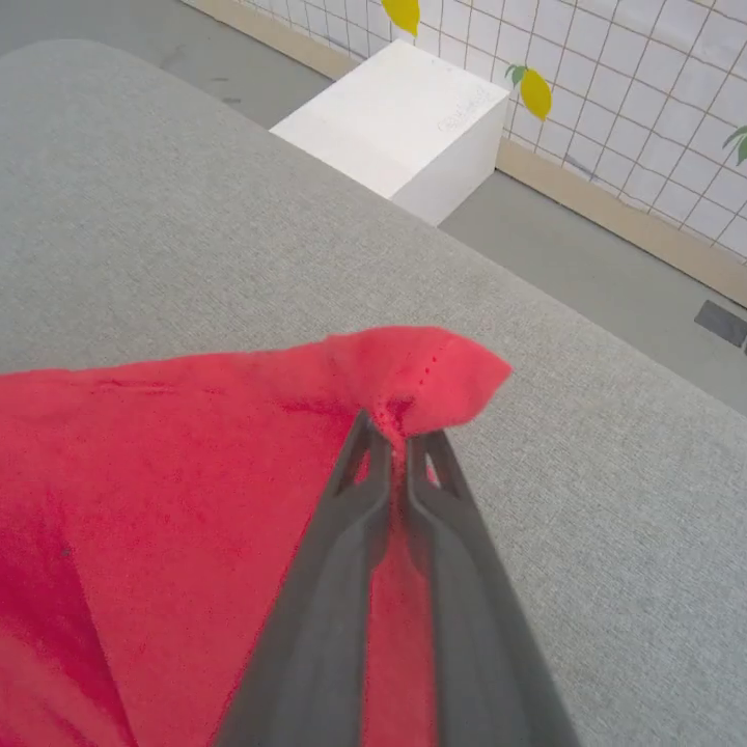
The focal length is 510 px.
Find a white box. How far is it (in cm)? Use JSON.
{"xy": [399, 125], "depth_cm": 74.1}
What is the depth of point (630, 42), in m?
0.61
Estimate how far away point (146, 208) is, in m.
0.36
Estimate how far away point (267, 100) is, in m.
1.02
